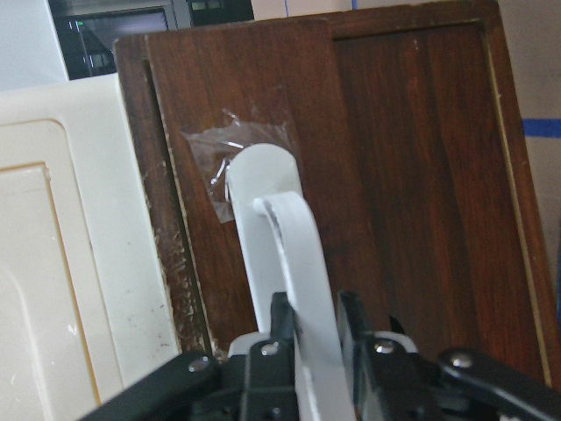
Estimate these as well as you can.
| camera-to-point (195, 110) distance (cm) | 19.9 |
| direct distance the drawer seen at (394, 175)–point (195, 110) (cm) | 10.9 |
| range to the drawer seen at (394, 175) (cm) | 22.1 |
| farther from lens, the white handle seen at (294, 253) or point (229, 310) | point (229, 310) |
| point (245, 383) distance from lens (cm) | 8.9 |
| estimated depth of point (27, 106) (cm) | 19.7 |
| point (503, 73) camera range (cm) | 23.0 |
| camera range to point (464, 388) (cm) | 9.9 |
